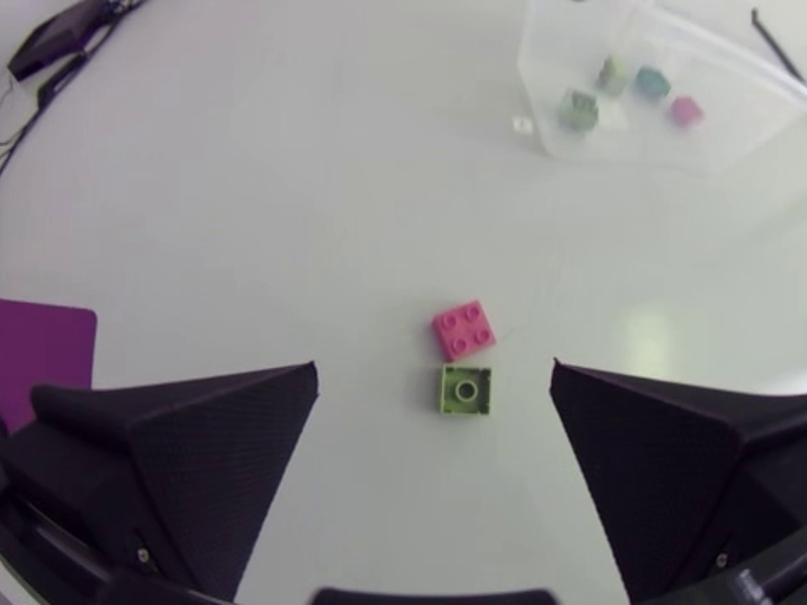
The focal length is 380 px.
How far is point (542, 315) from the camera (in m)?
0.269
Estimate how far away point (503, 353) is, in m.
0.257
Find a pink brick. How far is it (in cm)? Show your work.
Position in the image: (461, 326)
Opposite edges: (440, 340), (487, 321)
Span in pixels = sqrt((487 - 440)^2 + (340 - 321)^2) = 51 px
Real span: about 3.3 cm
Distance from the camera = focal length * real span / span in pixels = 380 * 3.3 / 51 = 24.6 cm
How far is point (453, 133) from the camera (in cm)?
31.3
